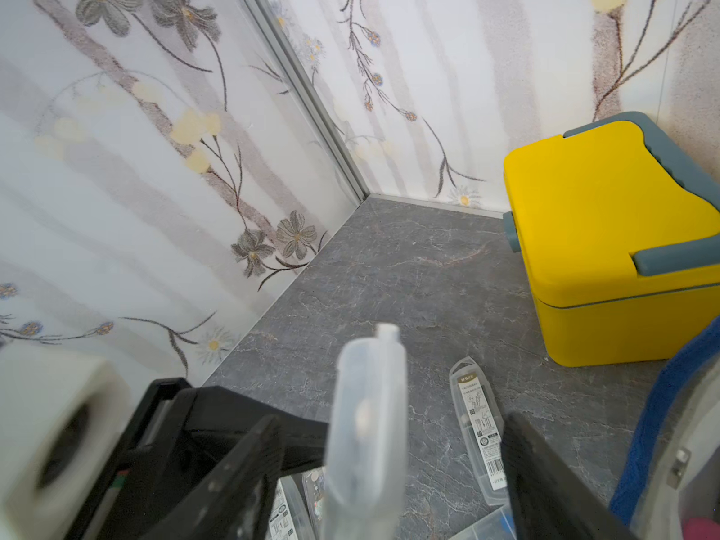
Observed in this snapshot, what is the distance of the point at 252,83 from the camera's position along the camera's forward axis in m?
0.620

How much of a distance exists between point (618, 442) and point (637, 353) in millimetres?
82

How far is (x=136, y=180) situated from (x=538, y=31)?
2.116ft

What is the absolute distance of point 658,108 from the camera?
30.3cm

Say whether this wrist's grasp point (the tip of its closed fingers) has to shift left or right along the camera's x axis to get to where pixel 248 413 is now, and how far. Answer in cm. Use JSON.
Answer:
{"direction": "left", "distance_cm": 6.0}

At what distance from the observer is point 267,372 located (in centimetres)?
58.1

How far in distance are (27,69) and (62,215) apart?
0.189 m

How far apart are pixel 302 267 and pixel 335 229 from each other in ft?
0.435

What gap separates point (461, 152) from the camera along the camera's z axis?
1.716 ft

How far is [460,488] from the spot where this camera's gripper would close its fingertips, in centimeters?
29.9

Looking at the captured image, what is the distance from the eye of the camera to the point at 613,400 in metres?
0.296

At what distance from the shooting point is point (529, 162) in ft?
1.131

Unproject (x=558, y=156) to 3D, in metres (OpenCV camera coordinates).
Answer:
(0.230, -0.123, 0.330)

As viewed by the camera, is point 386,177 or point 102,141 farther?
point 386,177

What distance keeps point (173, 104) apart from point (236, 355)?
0.456 m

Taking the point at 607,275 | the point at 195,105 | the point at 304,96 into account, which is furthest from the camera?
the point at 304,96

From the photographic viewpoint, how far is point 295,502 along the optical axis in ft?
1.237

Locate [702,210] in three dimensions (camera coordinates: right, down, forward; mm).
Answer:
(271, -43, 216)

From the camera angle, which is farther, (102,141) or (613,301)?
(102,141)

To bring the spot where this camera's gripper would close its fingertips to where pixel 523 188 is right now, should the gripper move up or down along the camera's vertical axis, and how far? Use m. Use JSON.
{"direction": "up", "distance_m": 0.134}

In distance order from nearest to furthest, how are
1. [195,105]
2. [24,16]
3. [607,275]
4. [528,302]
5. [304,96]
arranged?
[607,275]
[528,302]
[24,16]
[195,105]
[304,96]

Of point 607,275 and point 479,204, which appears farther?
point 479,204

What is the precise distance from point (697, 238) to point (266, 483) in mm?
314

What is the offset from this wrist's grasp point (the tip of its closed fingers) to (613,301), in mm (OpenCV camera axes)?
(200, -24, 137)

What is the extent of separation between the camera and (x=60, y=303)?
0.541 m

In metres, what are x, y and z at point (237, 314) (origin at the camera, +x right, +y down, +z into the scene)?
(-0.277, 0.094, 0.728)

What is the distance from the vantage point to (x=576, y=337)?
0.276m
